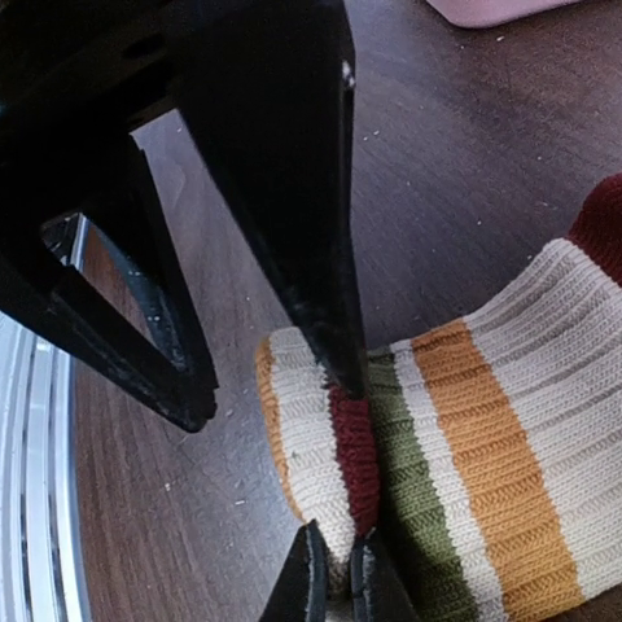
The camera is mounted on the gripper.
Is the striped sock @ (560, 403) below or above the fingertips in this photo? In the photo, the striped sock @ (560, 403) is above the fingertips.
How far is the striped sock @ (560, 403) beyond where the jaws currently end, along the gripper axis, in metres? That'd be 0.012 metres.
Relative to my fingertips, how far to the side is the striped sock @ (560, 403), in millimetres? 51 millimetres to the right to line up with the striped sock @ (560, 403).
